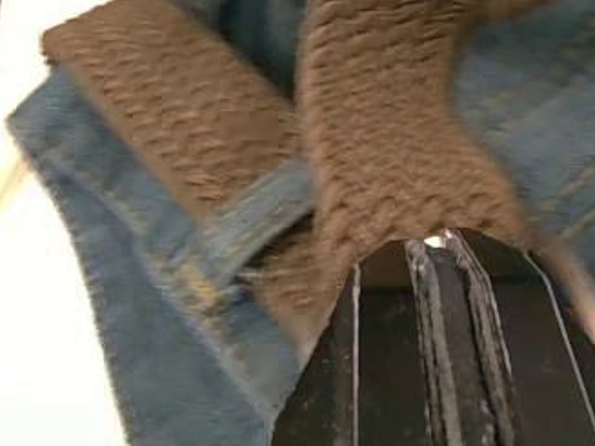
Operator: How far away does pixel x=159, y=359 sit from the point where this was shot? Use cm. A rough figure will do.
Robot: Around 14 cm
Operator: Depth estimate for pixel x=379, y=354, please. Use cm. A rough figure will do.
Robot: Around 7 cm
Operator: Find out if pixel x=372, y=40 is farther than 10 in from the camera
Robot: No
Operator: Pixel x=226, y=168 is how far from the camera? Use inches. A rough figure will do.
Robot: Around 5 in
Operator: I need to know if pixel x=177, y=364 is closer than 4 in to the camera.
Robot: No
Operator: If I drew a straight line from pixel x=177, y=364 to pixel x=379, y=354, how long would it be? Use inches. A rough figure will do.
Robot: Around 3 in
